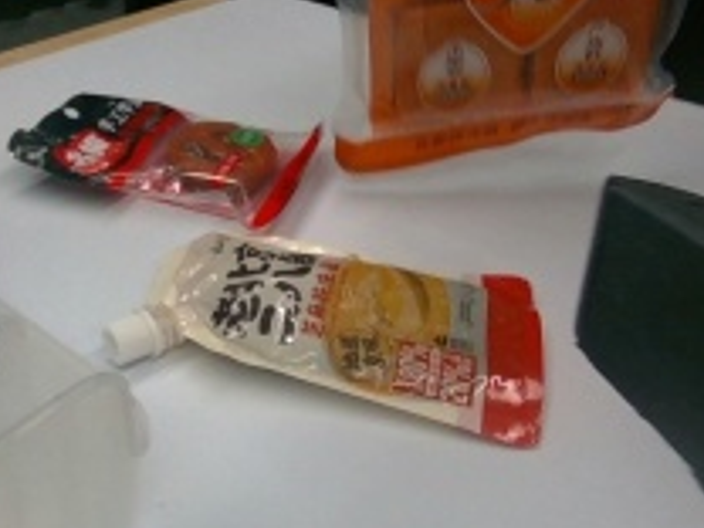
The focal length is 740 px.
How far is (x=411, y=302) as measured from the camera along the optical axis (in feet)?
1.022

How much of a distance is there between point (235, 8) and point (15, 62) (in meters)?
0.205

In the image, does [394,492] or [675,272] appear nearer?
[675,272]

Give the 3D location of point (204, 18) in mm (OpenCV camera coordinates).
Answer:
(-129, -214, 623)

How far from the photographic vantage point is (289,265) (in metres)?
0.315

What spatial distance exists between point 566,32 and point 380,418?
211mm

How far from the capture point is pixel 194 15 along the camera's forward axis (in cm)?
62.6

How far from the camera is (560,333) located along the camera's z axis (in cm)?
33.2

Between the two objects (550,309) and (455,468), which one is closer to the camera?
(455,468)

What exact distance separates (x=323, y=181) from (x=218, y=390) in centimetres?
17.2

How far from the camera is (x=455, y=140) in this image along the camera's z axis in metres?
0.399

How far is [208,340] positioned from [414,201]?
0.167 metres

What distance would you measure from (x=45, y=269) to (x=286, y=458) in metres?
0.150

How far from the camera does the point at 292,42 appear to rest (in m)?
0.593

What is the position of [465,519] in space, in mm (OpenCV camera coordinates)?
(35, 82, 247)

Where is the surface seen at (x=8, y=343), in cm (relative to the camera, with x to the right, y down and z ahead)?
(-10.3, 2.4, 20.9)

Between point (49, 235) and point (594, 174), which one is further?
point (594, 174)

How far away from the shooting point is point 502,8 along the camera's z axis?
1.177 ft

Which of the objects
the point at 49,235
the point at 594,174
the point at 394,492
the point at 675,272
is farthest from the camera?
the point at 594,174

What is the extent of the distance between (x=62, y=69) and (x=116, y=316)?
0.928 feet

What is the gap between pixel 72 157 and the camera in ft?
1.231

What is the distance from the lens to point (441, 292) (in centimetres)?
31.8

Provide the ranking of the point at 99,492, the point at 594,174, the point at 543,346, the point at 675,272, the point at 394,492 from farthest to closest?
the point at 594,174 > the point at 543,346 > the point at 394,492 > the point at 99,492 > the point at 675,272
